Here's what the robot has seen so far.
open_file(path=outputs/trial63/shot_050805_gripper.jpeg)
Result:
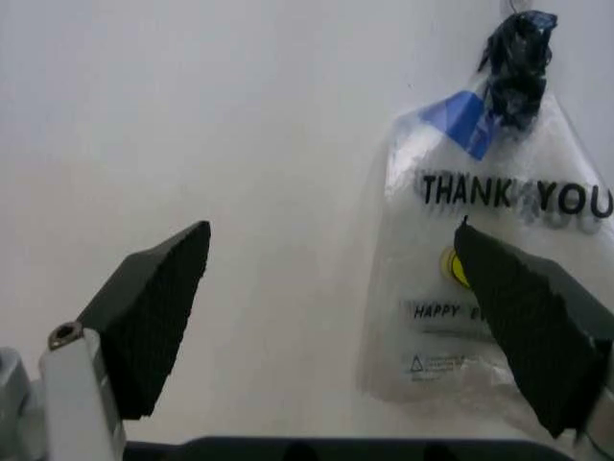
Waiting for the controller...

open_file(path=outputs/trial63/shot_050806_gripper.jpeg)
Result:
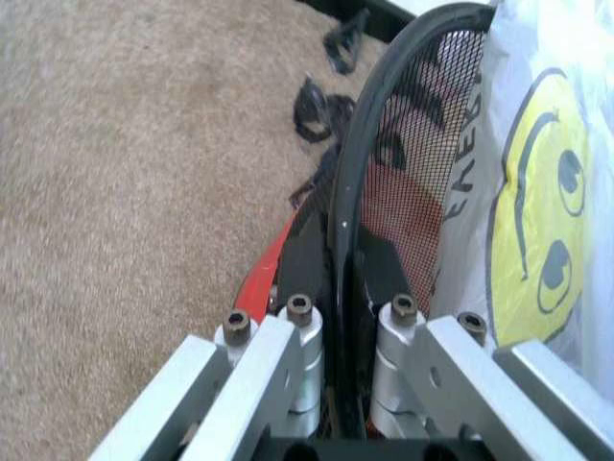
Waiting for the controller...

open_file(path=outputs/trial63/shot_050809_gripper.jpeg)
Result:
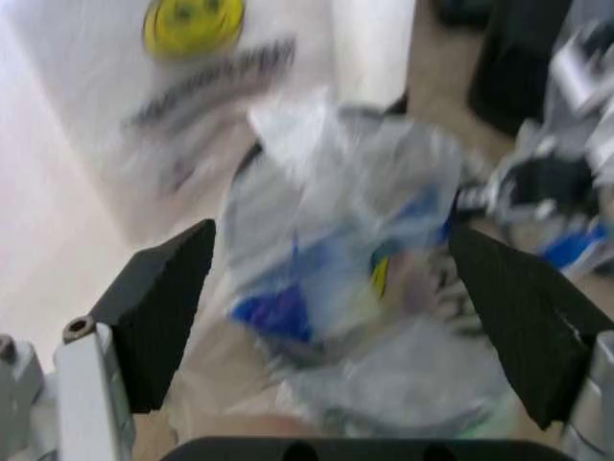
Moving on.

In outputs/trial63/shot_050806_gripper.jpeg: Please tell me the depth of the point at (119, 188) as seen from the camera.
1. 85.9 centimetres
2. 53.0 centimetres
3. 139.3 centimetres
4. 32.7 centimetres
4.
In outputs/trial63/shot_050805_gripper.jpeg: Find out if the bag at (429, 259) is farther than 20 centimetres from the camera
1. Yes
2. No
1.
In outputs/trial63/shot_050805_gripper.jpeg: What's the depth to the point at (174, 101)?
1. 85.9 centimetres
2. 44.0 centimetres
2.
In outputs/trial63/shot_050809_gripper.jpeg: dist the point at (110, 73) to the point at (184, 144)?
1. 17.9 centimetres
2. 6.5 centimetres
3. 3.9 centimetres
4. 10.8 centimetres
4.
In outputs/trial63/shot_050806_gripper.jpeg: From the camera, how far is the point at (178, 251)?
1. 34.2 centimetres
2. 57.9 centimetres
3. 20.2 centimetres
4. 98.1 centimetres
1.
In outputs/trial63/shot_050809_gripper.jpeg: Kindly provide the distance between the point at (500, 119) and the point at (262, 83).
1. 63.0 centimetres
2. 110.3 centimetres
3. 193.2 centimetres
1.
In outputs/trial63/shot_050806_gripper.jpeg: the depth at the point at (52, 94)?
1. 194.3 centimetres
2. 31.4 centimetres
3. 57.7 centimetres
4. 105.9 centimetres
2.
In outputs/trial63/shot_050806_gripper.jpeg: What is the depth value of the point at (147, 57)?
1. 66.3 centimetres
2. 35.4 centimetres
2.
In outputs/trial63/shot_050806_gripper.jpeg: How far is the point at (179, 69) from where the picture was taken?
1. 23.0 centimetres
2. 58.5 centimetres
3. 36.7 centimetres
3.
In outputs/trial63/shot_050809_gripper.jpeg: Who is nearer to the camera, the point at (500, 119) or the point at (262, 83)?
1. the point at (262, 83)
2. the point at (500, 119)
1.
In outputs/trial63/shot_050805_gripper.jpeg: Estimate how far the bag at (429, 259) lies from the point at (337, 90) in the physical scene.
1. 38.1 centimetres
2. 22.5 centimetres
2.
